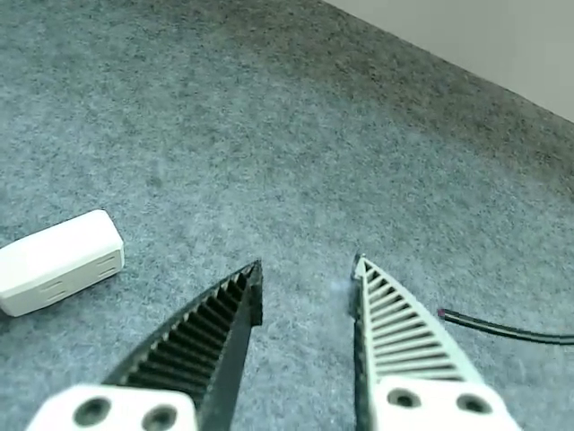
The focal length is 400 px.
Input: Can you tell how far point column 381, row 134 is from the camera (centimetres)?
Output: roughly 29.1cm
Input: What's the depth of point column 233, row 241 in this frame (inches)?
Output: roughly 8.4in
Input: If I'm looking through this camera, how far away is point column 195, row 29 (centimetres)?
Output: roughly 28.3cm
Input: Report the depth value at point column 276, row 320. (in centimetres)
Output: roughly 19.9cm
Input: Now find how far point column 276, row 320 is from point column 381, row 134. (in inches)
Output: roughly 6.3in
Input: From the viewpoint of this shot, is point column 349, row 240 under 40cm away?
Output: yes
